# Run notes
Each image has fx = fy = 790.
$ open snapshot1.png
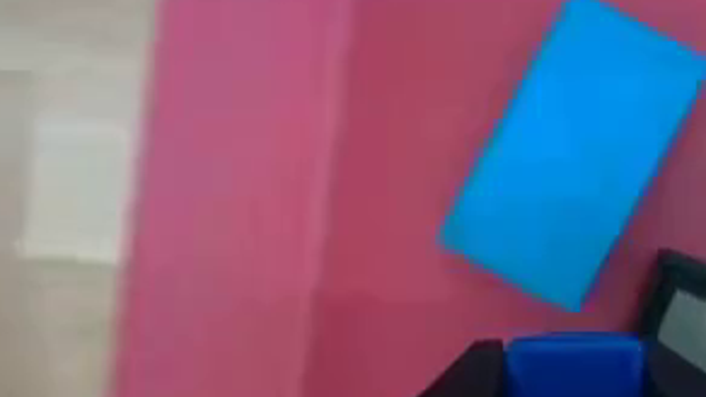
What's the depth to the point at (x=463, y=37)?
The depth is 19.1 centimetres.
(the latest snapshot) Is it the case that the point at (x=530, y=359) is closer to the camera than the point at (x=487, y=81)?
yes
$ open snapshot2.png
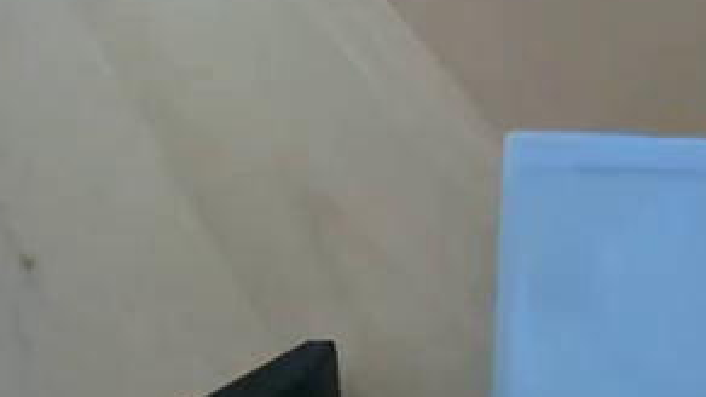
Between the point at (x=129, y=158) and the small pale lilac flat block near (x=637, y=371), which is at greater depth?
The point at (x=129, y=158) is deeper.
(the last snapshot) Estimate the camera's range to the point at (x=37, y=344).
I'd say 12.6 centimetres.
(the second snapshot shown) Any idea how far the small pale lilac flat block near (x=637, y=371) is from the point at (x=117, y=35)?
Straight line: 10.7 centimetres.
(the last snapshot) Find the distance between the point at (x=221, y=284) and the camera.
Roughly 12.4 centimetres from the viewpoint.
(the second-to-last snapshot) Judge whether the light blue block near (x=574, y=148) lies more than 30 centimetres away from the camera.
no
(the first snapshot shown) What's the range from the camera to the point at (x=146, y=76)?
Close to 21.5 centimetres.
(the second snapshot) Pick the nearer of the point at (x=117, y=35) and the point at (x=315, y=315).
That would be the point at (x=315, y=315).
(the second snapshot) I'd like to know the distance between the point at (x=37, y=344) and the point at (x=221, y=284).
It's about 2.8 centimetres.
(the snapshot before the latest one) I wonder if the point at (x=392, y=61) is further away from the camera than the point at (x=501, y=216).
yes
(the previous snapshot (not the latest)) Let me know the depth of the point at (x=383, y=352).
About 19.2 centimetres from the camera.
